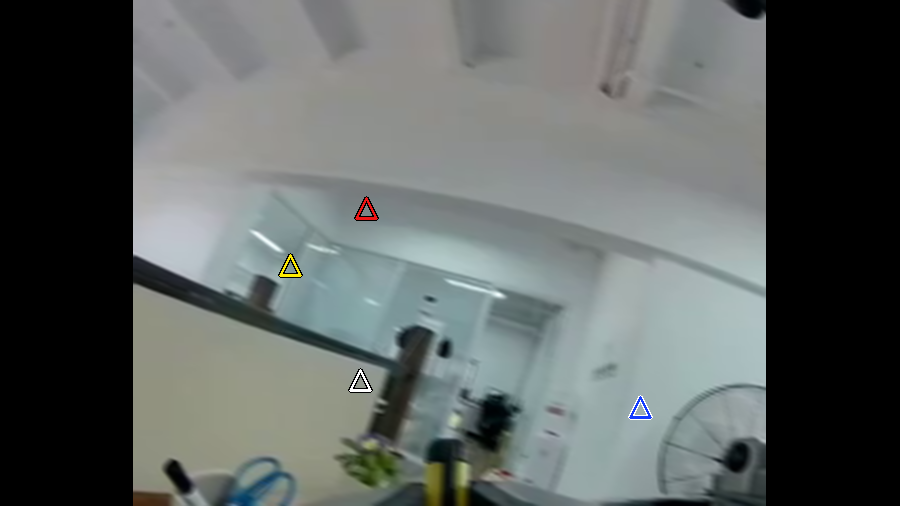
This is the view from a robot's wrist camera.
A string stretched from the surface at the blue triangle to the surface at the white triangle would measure 1.46 m.
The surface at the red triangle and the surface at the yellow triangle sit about 1.28 m from each other.
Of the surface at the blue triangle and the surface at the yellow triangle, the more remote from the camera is the surface at the yellow triangle.
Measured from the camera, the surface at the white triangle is 0.99 m away.
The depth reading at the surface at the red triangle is 4.39 m.
